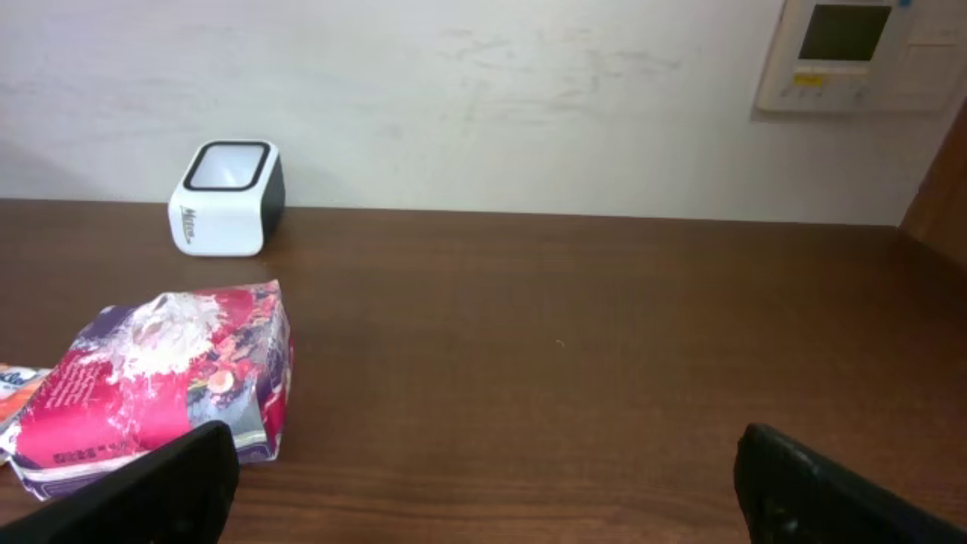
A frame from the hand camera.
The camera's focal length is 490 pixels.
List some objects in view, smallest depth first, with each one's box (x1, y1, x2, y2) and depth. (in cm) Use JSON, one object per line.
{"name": "pink food package", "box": [0, 281, 293, 499], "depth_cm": 25.7}
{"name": "white black cube device", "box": [168, 141, 286, 257], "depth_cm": 48.1}
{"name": "white wall control panel", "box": [757, 0, 967, 113], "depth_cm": 54.9}

